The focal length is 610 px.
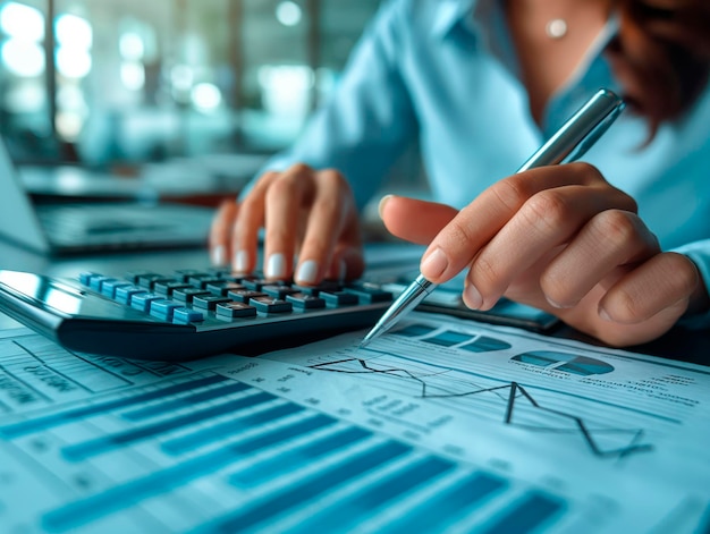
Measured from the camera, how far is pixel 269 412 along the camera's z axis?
0.77 ft

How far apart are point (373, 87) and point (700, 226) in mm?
488

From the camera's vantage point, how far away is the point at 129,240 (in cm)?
67

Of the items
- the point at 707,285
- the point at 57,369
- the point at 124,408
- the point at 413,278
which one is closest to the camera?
the point at 124,408

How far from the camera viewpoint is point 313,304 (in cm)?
36

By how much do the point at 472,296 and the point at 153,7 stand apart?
1.74 m

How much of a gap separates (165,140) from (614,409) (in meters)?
2.38

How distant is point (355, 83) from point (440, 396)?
754 millimetres

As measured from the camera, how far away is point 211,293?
0.36 metres

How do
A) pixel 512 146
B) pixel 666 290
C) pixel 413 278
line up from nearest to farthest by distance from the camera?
pixel 666 290 < pixel 413 278 < pixel 512 146

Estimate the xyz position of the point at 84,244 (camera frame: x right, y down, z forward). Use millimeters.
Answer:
(-281, -24, 639)

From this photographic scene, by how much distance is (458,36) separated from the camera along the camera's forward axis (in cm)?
82

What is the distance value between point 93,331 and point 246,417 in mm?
79

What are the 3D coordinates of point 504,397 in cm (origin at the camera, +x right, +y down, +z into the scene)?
(6, 6, 26)

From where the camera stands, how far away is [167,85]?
2.43m

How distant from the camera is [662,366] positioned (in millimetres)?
329

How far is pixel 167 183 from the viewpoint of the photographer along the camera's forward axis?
1319mm

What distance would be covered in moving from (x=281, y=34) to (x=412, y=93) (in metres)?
3.19

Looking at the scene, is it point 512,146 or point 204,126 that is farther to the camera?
point 204,126

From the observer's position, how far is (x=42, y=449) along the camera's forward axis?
0.66ft

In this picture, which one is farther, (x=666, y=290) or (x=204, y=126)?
(x=204, y=126)

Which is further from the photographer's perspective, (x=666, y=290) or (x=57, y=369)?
(x=666, y=290)

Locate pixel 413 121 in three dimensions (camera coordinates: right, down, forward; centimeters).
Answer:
(9, -23, 98)
